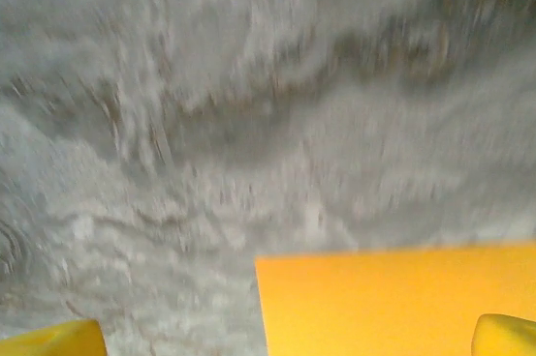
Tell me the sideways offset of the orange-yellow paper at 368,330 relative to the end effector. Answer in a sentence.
It comes to 0.037 m to the right.
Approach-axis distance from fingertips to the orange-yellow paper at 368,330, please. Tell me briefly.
Approximately 0.058 m.
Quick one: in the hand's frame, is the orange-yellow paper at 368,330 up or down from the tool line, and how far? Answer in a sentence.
The gripper should go 0.057 m down.
